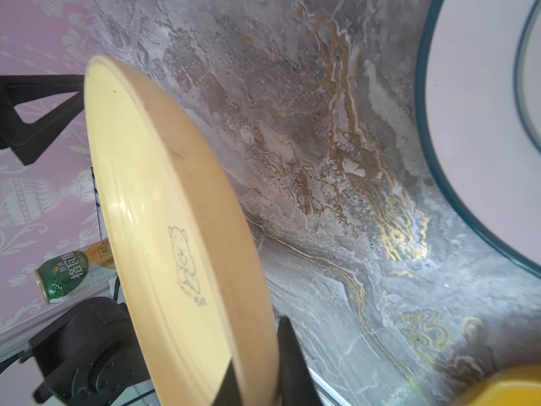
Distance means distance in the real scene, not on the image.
[request] Distance between pixel (94,397) and pixel (490,259) please
[reply] 299 millimeters
[request] please estimate depth for pixel (32,137)
[reply] 160 millimeters
[request] Are the camera and pixel (94,397) less than 80 millimeters apart? Answer yes or no.
[reply] no
